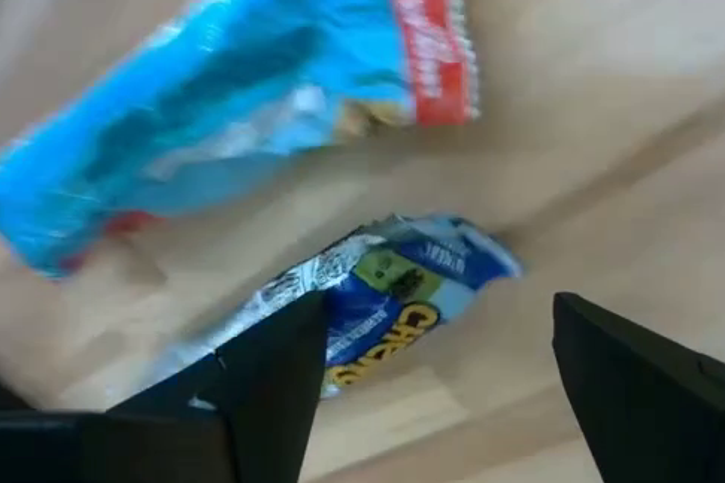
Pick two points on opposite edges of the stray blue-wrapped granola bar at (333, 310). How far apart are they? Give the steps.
Real size ≈ 2.9 cm
Opposite edges: (303, 263), (370, 369)
Apparent size = √((370 - 303)² + (369 - 263)²) = 125 px
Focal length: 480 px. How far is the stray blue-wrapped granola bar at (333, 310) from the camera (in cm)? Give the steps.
Depth = focal length × real size / apparent size = 480 × 2.9 / 125 = 11.1 cm
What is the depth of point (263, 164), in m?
0.104
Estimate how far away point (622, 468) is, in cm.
7.8
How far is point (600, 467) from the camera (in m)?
0.085
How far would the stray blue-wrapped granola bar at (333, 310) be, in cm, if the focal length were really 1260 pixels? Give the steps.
Depth = focal length × real size / apparent size = 1260 × 2.9 / 125 = 29.2 cm
